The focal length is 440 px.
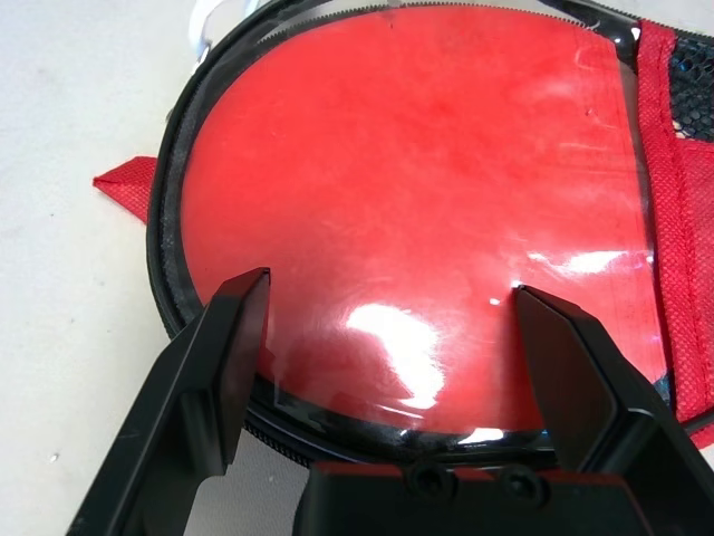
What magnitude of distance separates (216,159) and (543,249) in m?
0.110

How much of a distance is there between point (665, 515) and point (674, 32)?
7.00 inches

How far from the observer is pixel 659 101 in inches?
6.26

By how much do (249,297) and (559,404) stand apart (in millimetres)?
75

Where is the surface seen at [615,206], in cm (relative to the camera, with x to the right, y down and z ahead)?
(8.6, -2.1, 14.6)

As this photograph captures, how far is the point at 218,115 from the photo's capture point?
0.151 m

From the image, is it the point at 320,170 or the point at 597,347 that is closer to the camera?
the point at 597,347

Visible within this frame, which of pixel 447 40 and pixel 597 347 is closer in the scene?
pixel 597 347

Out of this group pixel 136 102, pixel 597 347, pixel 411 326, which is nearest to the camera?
pixel 597 347

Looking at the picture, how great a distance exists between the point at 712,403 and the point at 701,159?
81mm

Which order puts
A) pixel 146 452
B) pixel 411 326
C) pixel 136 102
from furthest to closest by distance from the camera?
pixel 136 102
pixel 411 326
pixel 146 452

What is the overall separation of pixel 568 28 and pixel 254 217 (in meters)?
0.144

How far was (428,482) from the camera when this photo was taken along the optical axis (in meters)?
0.060

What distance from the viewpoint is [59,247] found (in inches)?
6.19

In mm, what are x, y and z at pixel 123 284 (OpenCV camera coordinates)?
(-80, 5, 151)

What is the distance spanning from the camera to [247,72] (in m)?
0.157

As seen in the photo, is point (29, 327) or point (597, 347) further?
point (29, 327)

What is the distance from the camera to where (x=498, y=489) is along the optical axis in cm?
5.9

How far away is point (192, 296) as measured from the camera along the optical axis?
0.130 meters

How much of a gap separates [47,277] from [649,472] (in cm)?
18.0

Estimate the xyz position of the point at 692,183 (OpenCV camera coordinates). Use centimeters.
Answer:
(11.2, -2.9, 14.5)

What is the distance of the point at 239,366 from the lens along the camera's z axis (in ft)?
0.310

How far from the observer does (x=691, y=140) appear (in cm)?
15.3
